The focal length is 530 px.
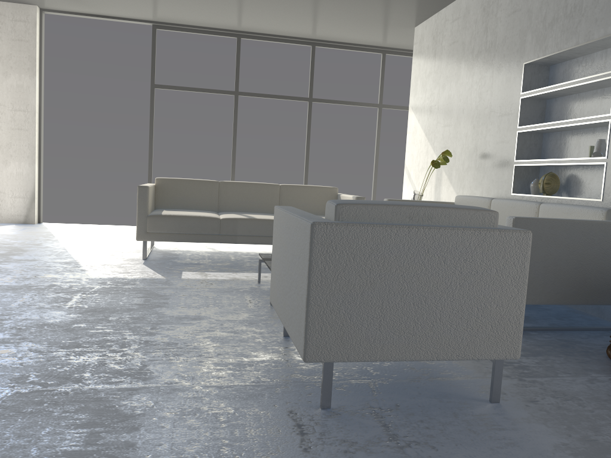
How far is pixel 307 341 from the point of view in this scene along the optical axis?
1622 mm

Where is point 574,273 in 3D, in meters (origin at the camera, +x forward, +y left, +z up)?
(2.70, -1.37, -0.23)

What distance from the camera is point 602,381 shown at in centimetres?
207

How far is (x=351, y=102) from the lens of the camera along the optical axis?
23.0 feet

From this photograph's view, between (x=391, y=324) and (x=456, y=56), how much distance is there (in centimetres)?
404

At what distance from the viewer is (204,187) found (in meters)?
4.84

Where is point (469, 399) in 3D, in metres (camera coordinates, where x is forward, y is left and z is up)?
(1.82, -0.56, -0.58)

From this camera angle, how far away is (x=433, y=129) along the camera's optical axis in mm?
5449

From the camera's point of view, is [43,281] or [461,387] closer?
[461,387]

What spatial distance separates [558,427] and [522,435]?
0.15 meters

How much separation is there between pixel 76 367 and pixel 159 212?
2564mm

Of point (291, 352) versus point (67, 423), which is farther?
point (291, 352)

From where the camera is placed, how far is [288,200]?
197 inches

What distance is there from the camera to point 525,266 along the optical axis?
174 centimetres

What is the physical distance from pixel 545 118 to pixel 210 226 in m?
2.73

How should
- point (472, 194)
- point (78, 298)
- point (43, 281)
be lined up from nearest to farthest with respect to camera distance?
point (78, 298)
point (43, 281)
point (472, 194)

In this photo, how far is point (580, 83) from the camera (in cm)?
335

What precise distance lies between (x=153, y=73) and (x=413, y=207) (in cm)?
557

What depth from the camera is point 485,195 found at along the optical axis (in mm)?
4414

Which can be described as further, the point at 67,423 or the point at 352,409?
the point at 352,409

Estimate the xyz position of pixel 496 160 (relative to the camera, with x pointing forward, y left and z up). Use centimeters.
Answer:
(428, -154, 55)

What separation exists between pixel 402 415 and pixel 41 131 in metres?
6.00

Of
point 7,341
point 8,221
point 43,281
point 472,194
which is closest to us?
point 7,341
